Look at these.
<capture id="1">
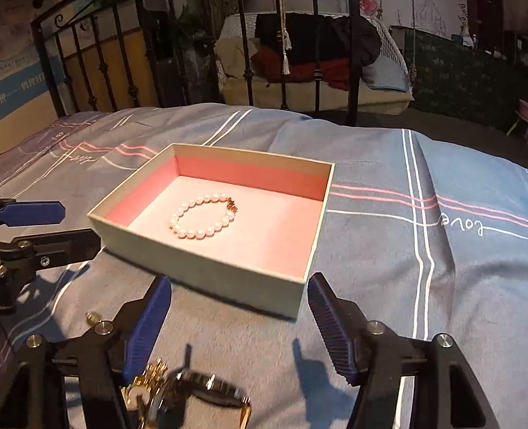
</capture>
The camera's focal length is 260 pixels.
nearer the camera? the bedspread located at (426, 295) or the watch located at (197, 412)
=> watch
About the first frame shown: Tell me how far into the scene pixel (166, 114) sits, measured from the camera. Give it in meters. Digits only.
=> 0.474
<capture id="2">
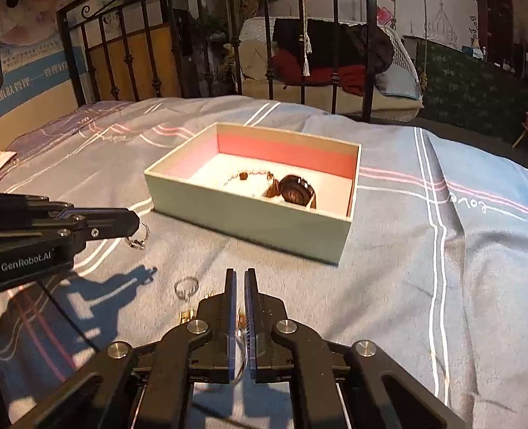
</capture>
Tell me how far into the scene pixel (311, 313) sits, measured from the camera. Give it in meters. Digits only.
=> 0.170
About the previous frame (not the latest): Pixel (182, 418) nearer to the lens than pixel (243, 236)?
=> yes
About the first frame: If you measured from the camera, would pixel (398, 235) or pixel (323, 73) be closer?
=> pixel (398, 235)
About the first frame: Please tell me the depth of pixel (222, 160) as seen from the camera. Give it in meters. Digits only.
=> 0.291
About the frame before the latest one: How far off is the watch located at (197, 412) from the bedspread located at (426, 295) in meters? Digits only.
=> 0.192
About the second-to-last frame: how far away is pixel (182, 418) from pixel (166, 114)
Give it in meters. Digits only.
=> 0.512
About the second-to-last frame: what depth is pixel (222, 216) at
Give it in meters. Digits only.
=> 0.269
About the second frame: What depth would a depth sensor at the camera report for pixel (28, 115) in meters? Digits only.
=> 0.660
